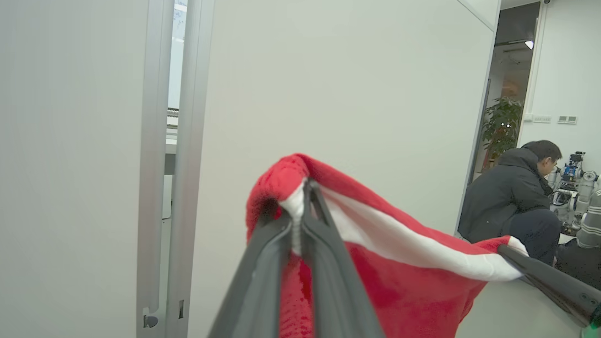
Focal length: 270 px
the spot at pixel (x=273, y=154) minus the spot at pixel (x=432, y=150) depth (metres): -0.32
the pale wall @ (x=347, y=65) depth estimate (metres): 0.57
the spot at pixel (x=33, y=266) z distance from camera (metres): 0.31
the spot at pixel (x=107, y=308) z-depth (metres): 0.37
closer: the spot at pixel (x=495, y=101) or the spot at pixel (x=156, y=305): spot at pixel (x=156, y=305)
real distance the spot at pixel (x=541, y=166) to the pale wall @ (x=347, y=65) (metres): 1.85
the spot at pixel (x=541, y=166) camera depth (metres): 1.72
